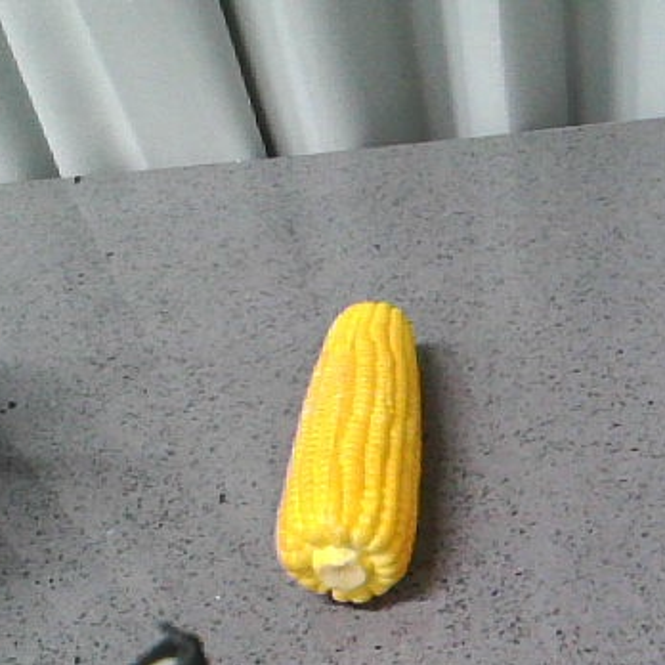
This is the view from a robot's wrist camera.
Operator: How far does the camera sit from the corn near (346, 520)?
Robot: roughly 32.8 centimetres
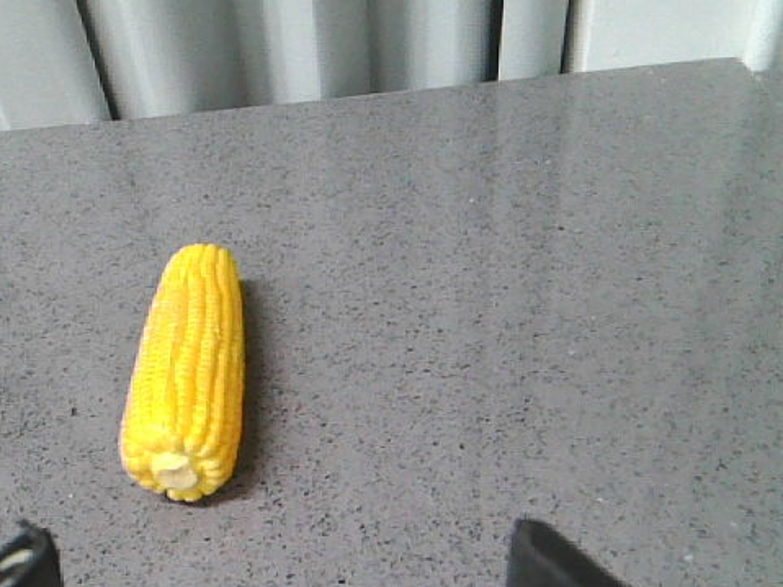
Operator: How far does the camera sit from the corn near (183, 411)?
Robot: roughly 33.4 centimetres
